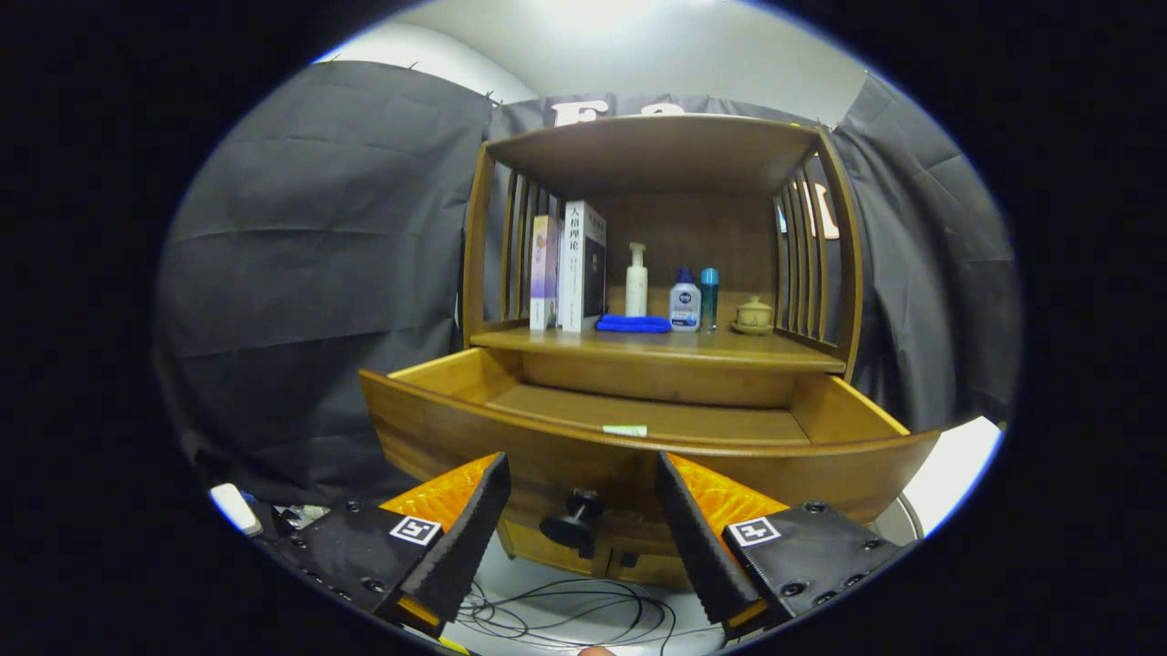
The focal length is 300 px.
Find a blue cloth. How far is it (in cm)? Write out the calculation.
Pixel: (633, 322)
Edge pixels: (597, 322), (671, 326)
Size in the image = sqrt((671 - 597)**2 + (326 - 322)**2) = 74 px
Actual size ~ 13.4 cm
Depth = focal length * actual size / size in the image = 300 * 13.4 / 74 = 54.3 cm
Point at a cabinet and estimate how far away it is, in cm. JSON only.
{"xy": [656, 274], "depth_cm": 66.7}
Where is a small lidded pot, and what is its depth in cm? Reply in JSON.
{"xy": [754, 315], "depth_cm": 50.9}
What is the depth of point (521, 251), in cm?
55.0
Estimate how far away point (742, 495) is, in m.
0.093
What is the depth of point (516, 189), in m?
0.506
